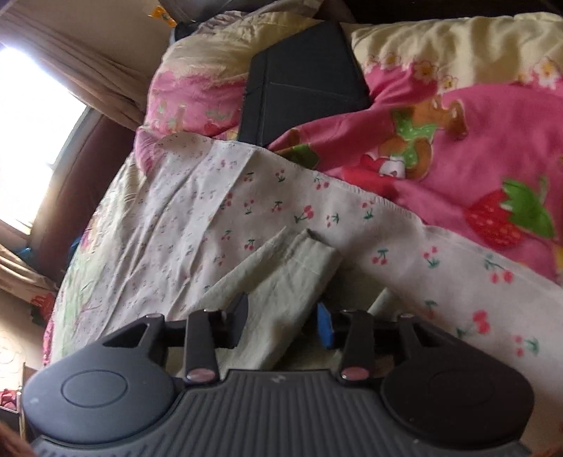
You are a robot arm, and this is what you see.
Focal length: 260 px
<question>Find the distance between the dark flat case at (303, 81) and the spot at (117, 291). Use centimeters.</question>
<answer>46.4 centimeters</answer>
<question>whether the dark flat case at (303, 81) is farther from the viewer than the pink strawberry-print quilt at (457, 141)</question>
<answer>yes</answer>
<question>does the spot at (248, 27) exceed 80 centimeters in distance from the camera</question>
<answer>no</answer>
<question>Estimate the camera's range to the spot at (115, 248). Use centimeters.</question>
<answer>50.6 centimeters</answer>
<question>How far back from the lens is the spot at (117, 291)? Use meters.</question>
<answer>0.420 meters</answer>
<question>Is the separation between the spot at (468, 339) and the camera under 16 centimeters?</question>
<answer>yes</answer>
